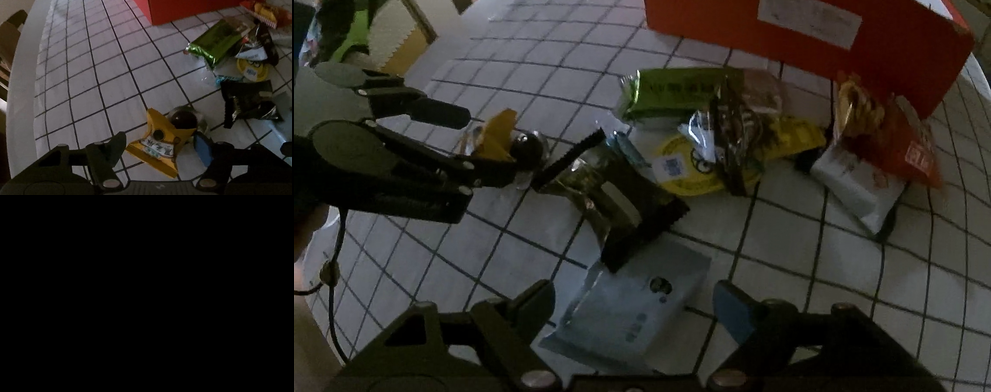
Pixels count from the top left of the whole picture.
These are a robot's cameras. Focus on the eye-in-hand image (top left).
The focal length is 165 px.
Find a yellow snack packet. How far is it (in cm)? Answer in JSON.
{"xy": [159, 143], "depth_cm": 14.3}
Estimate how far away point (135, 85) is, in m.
0.20
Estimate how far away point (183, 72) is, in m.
0.21
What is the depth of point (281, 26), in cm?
21.3
